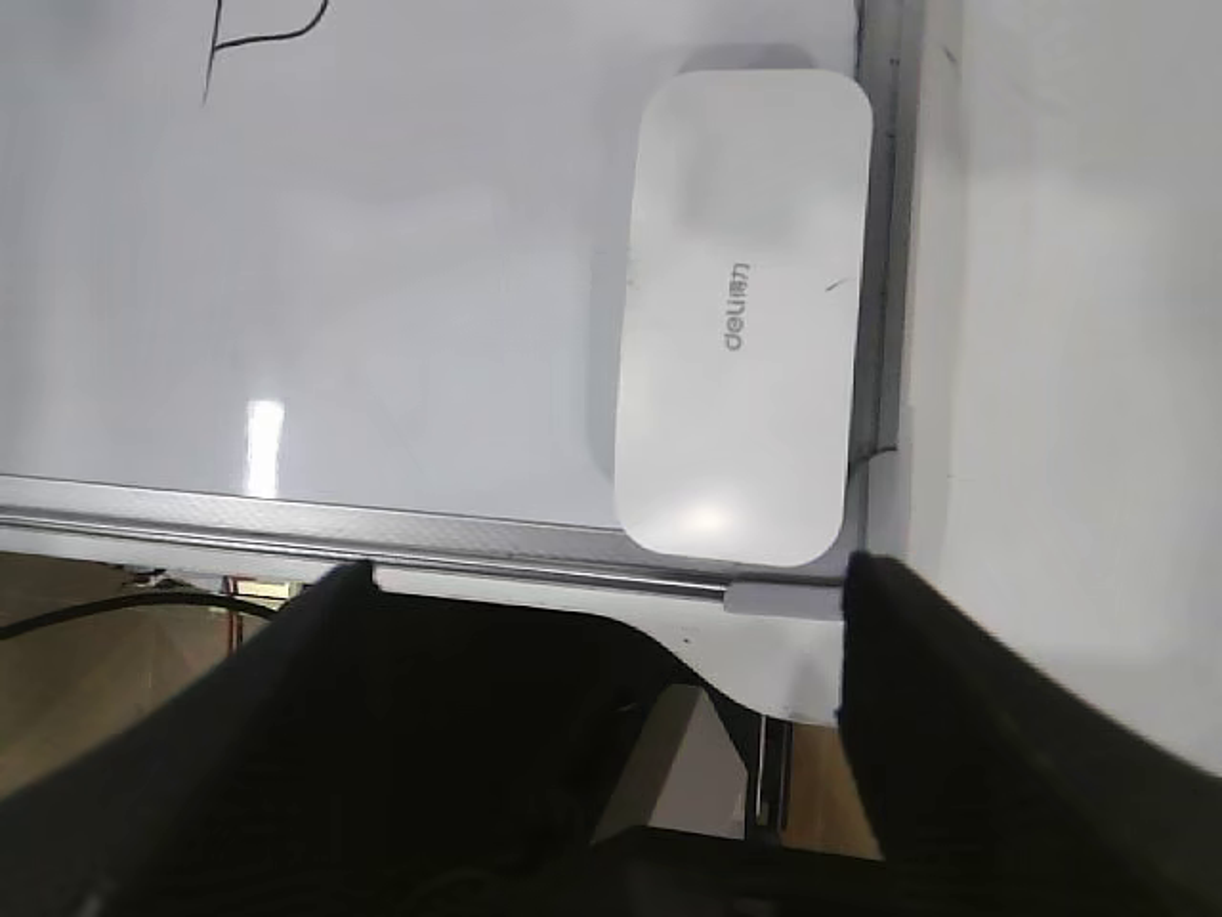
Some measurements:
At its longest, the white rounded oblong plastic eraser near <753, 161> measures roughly 5.2 in.
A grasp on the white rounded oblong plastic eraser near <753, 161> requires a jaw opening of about 2.4 in.
